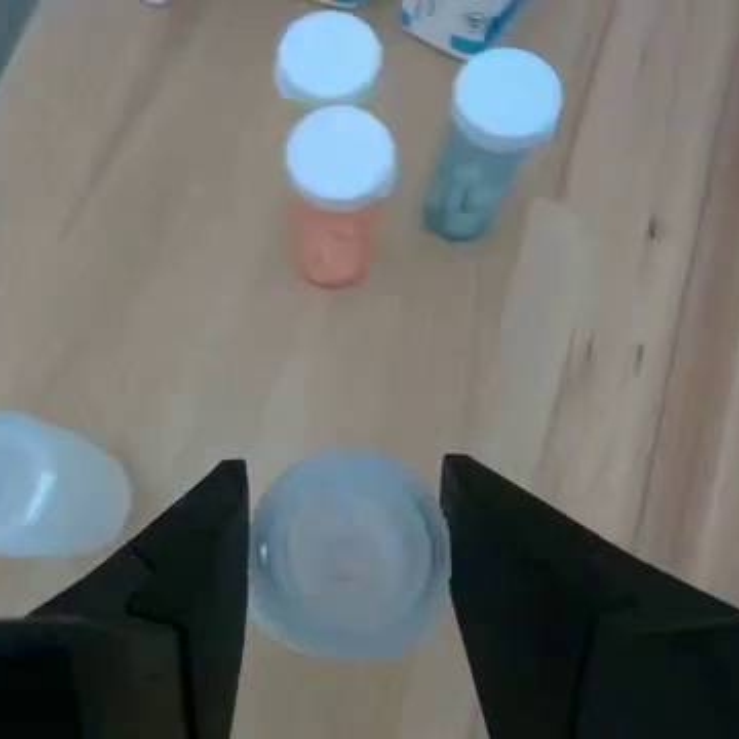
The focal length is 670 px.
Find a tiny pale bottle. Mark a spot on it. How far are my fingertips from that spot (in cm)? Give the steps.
Where the fingertips would meet: at (339, 495), depth ≈ 11.0 cm
Tiny pale bottle: at (347, 551), depth ≈ 10.5 cm
Ahead = object depth − fingertip depth = 10.5 − 11.0 = -0.5 cm
Right of the fingertips ≈ 0.1 cm
Down from the fingertips ≈ 0.8 cm
Total distance = √(ahead² + right² + down²) = √((-0.5)² + 0.1² + 0.8²) = 0.9 cm
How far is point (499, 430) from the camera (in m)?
0.352
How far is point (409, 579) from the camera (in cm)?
10.4
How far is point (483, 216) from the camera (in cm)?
21.0
